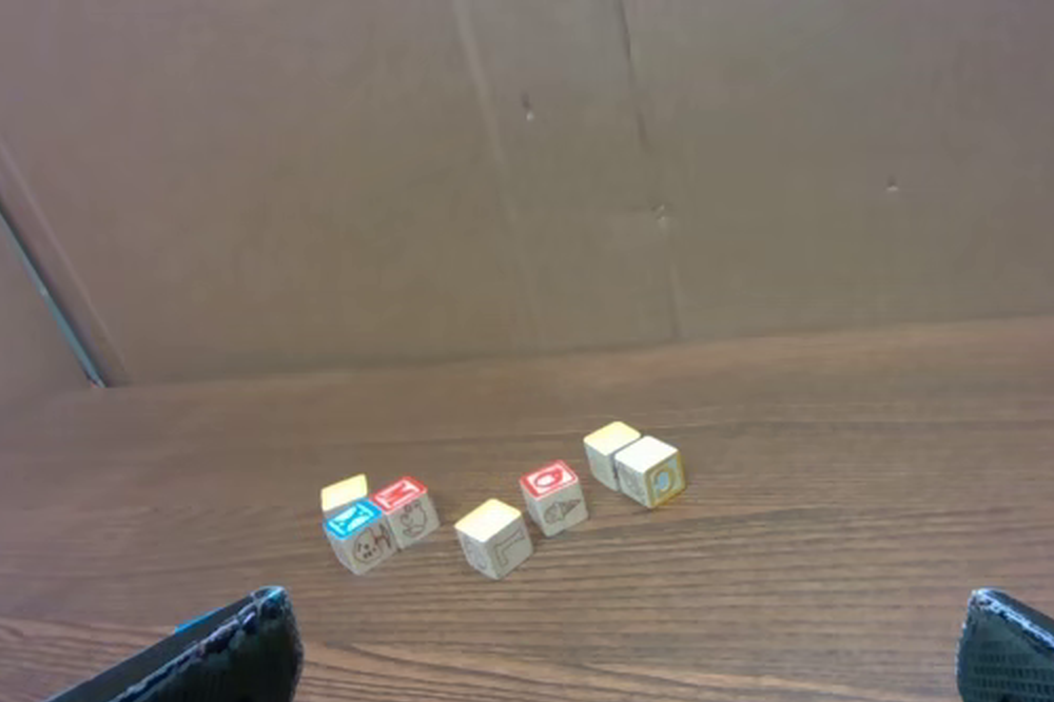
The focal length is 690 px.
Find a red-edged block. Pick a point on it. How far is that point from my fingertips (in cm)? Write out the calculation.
Where the fingertips would meet: pixel (622, 627), depth ≈ 9.5 cm
Red-edged block: pixel (403, 498), depth ≈ 44.2 cm
Forward = object depth - fingertip depth = 44.2 - 9.5 = 34.7 cm
Right of the fingertips ≈ -14.2 cm
Down from the fingertips ≈ 4.4 cm
Total distance = sqrt(forward^2 + right^2 + down^2) = sqrt(34.7^2 + (-14.2)^2 + 4.4^2) = 37.8 cm
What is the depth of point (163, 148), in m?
0.728
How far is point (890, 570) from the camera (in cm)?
34.2
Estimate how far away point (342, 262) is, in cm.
72.8
